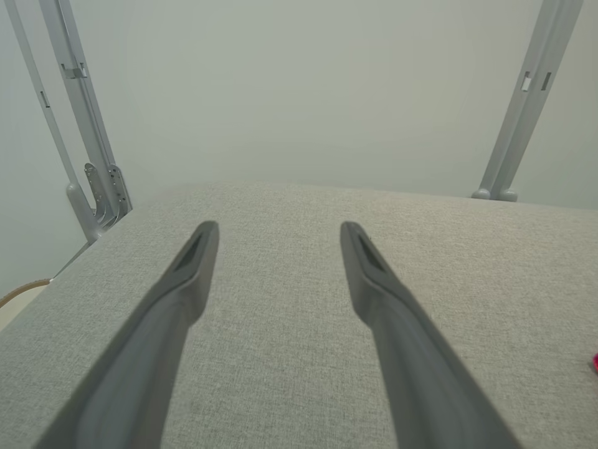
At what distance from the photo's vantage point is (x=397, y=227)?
36.4 cm

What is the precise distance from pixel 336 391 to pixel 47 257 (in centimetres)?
73.4

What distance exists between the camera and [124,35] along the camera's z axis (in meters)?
0.620

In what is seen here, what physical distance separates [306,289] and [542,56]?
667 millimetres

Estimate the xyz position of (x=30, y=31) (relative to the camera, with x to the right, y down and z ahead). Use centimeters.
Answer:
(-55.5, -40.2, 54.3)

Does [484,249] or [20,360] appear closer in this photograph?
[20,360]

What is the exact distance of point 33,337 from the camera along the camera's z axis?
0.239m

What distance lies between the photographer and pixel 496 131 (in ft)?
2.208

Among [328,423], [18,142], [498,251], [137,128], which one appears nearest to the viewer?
[328,423]

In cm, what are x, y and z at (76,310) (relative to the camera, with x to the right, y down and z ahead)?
(-20.6, 8.0, 26.3)

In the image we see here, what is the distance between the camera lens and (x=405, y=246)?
0.334 metres

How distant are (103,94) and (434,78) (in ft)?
2.526

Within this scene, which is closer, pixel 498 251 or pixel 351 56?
pixel 498 251

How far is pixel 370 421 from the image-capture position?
0.196 metres

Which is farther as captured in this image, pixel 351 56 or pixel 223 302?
pixel 351 56

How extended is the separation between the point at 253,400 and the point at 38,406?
0.500 ft

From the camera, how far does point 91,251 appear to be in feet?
1.147

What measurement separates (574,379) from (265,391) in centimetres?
21.4

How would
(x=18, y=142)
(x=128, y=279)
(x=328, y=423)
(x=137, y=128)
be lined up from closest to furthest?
(x=328, y=423) → (x=128, y=279) → (x=18, y=142) → (x=137, y=128)

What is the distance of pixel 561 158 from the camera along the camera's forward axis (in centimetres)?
69.3

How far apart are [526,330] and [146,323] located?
0.946 ft

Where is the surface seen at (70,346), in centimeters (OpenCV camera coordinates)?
(-18.7, 10.1, 23.1)

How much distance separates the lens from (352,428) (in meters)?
0.192
